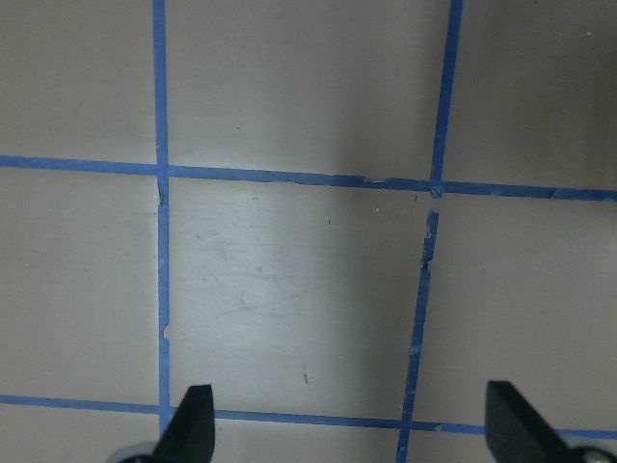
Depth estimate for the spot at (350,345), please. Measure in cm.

42.8 cm

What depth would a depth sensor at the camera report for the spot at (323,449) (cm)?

45.4 cm

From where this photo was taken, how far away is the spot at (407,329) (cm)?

42.3 cm

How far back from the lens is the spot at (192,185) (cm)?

39.6 cm

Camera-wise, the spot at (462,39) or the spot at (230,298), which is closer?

the spot at (462,39)

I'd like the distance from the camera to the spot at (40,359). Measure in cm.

43.7 cm

